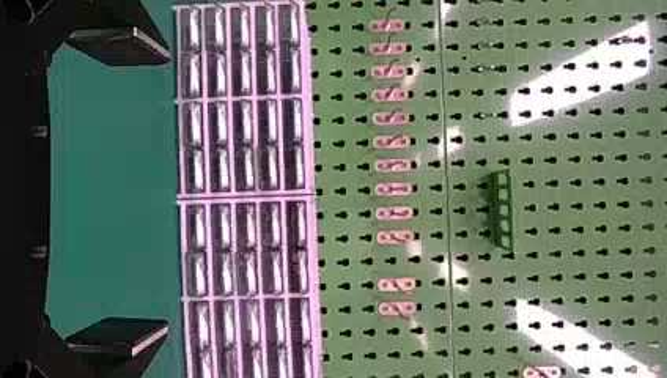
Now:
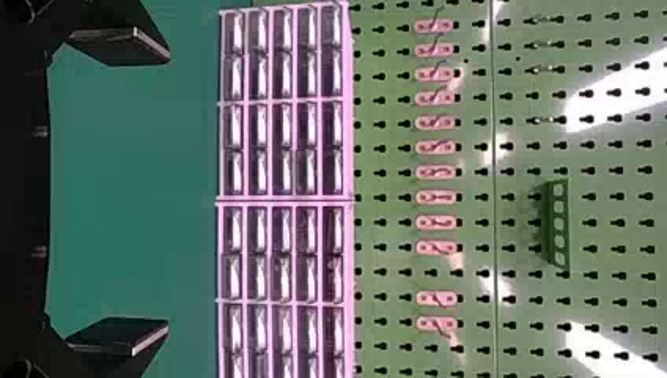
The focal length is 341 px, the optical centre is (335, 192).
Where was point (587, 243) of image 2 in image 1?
[528, 226]
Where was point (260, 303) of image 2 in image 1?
[227, 298]
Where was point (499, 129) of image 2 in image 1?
[449, 124]
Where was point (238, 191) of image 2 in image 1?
[200, 188]
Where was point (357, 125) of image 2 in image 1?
[317, 121]
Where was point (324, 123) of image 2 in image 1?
[285, 120]
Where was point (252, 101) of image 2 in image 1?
[211, 98]
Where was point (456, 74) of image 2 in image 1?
[409, 72]
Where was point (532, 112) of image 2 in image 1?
[478, 108]
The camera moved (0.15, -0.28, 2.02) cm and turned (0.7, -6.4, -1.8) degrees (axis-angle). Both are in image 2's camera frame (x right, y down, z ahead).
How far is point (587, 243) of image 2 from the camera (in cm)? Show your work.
In image 1: (528, 226)
Lens distortion: small
Without the rotation = (528, 226) rotated by (-0.7, 6.4, 1.8) degrees = (581, 240)
Disparity in x = 581 - 587 = -6 px, too small to triangulate
Depth ~ 63.9 cm
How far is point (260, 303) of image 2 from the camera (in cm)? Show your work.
In image 1: (227, 298)
Lens distortion: small
Without the rotation = (227, 298) rotated by (-0.7, 6.4, 1.8) degrees = (264, 297)
Disparity in y = 297 - 303 = -6 px, too small to triangulate
Depth ~ 55.3 cm
